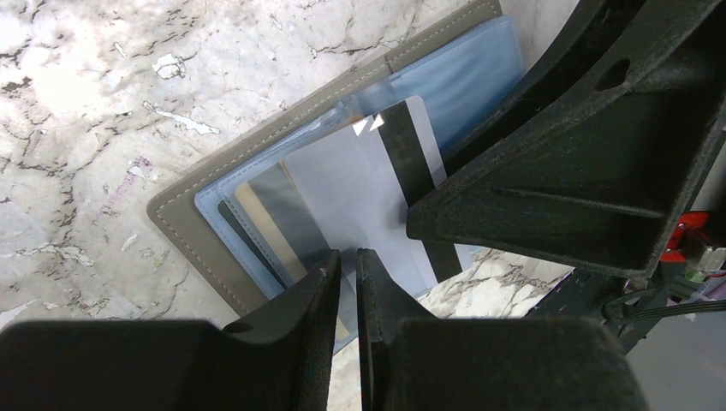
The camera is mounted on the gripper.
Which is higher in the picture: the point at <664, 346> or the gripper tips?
The gripper tips.

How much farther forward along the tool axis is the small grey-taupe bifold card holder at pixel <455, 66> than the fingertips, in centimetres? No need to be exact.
6 cm.

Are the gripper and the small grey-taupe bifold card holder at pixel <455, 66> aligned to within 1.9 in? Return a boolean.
False

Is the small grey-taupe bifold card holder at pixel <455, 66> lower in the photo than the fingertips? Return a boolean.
False.

